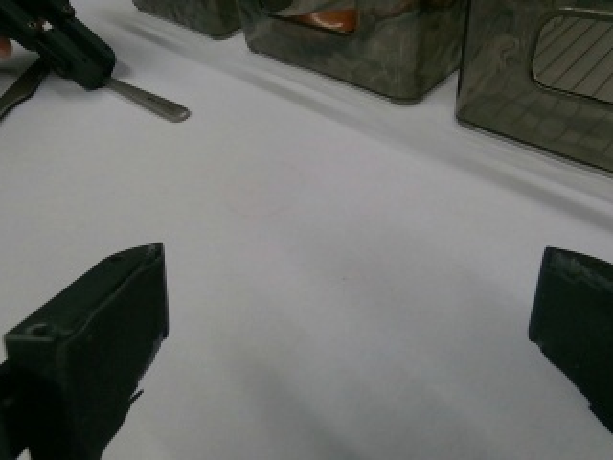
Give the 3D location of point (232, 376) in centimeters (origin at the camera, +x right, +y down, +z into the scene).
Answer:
(-2.5, 5.0, 14.2)

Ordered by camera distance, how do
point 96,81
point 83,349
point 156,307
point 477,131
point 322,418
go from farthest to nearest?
1. point 96,81
2. point 477,131
3. point 322,418
4. point 156,307
5. point 83,349

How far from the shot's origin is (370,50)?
22.6 cm

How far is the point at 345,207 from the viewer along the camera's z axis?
0.18 meters

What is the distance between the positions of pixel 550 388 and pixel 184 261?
142mm

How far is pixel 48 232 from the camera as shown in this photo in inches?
8.13

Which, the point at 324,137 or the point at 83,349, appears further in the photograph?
the point at 324,137

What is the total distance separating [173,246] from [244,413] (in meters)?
0.08

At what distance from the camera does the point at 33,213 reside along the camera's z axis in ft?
0.72

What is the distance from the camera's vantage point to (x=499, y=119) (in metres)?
0.20

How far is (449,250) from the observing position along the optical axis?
162 mm

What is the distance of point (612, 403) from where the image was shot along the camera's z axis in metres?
0.07

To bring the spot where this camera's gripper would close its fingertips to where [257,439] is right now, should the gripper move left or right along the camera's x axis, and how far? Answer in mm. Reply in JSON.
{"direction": "left", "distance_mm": 24}

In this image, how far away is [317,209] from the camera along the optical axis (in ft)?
0.62

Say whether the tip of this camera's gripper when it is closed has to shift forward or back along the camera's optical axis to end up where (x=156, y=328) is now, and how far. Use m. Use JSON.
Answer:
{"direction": "back", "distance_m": 0.032}

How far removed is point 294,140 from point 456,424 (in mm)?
155

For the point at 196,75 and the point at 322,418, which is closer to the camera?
the point at 322,418

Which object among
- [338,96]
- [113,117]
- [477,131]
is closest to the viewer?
[477,131]

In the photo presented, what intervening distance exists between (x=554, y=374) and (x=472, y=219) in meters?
0.07

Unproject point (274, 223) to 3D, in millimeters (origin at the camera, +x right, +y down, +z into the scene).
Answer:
(-14, -3, 186)

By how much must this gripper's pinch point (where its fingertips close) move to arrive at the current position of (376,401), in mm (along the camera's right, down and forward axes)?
(13, 47, 16)

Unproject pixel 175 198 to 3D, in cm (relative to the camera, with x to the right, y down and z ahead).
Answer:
(-6.6, -1.6, 20.8)

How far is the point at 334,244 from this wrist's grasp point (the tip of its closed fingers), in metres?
0.06

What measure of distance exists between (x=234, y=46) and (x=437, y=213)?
22.0 cm

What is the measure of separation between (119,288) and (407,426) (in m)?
0.10

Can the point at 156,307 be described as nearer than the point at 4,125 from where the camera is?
Yes

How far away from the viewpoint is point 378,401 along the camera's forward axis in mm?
129
